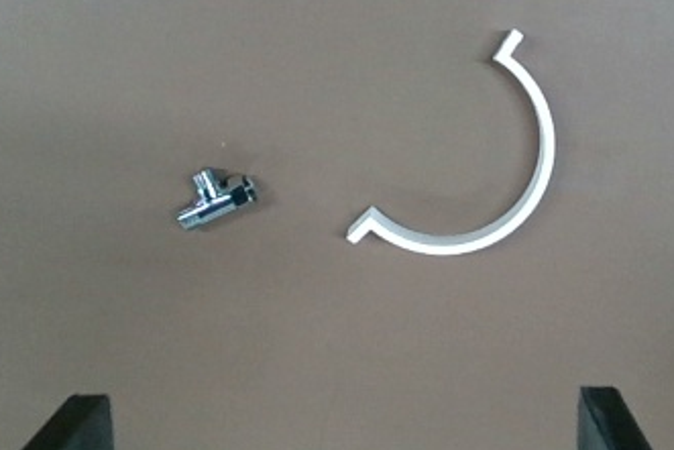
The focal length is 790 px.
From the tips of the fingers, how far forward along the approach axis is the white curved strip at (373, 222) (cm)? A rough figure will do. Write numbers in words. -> forty-one centimetres
